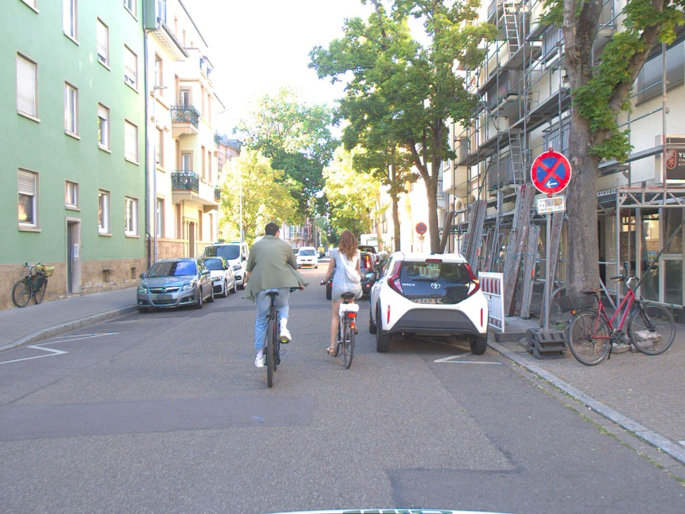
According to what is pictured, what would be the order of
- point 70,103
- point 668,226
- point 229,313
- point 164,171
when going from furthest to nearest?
point 164,171 > point 70,103 > point 229,313 > point 668,226

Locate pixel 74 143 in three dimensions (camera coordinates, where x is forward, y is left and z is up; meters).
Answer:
(22.66, 8.70, 3.52)

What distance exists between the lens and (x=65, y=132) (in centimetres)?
2192

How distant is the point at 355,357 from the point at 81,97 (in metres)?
17.5

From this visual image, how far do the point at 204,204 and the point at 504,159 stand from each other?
71.9 feet

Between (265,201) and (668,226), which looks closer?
(668,226)

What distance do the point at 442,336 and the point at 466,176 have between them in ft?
76.2

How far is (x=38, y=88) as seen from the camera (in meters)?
20.0

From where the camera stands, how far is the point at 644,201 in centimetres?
1353

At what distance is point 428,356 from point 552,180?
310 centimetres

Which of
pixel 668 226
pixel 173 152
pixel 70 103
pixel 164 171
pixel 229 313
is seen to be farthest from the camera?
pixel 173 152

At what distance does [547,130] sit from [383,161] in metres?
20.2

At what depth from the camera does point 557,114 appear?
18.8 m

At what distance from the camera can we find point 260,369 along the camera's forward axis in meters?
8.20

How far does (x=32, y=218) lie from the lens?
19878 mm

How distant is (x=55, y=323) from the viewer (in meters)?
15.9

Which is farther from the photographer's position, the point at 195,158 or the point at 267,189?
the point at 267,189

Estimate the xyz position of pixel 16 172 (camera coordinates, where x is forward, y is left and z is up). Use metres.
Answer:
(18.49, 8.61, 2.12)

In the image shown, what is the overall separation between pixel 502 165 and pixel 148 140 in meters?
16.3

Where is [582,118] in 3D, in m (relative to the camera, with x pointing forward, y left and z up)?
(10.45, -3.66, 2.02)

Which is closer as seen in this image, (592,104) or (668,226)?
(592,104)

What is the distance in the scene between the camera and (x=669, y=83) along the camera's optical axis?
44.6 feet

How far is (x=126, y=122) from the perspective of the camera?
93.0 ft
